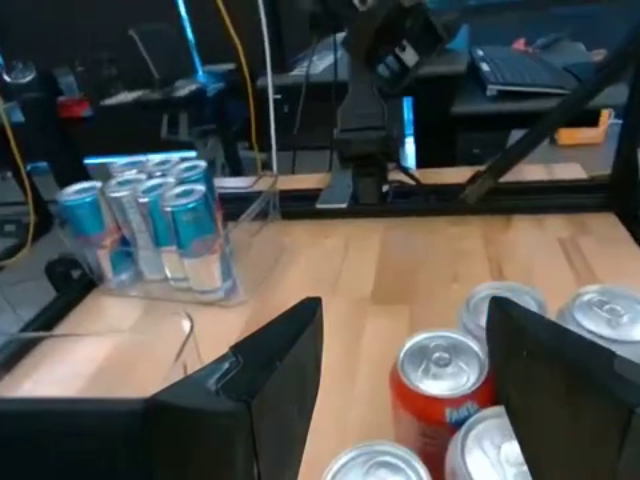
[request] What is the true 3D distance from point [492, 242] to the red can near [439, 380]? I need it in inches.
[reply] 14.7
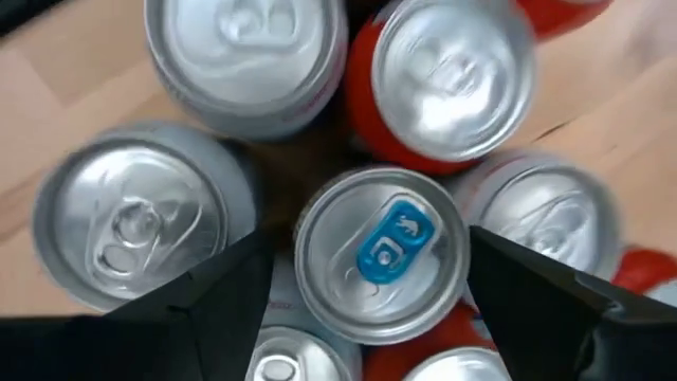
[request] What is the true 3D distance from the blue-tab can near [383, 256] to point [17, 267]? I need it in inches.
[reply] 9.5
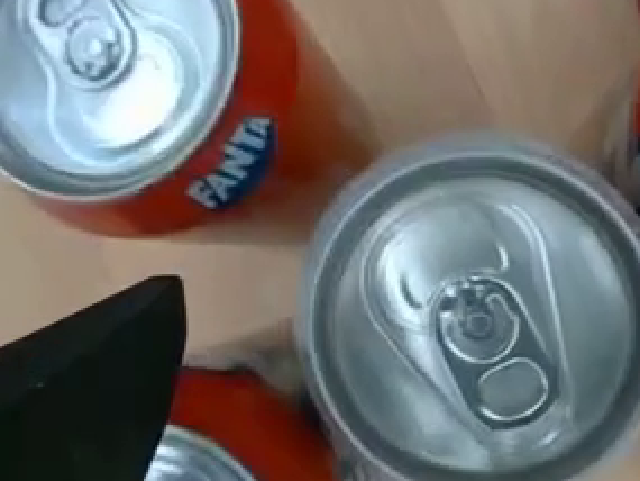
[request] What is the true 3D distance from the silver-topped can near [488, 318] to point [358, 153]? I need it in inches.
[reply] 4.5
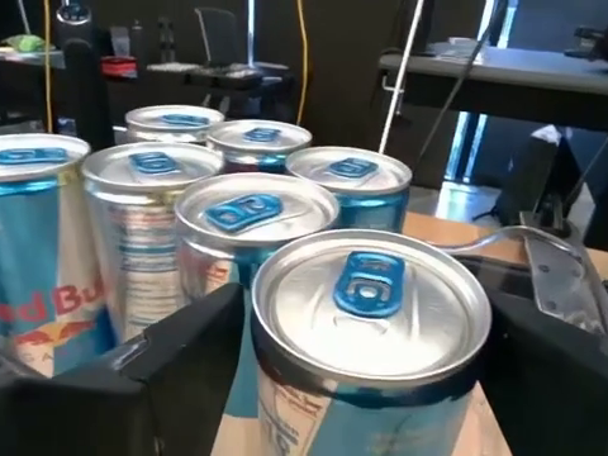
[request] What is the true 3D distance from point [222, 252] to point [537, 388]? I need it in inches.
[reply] 3.4
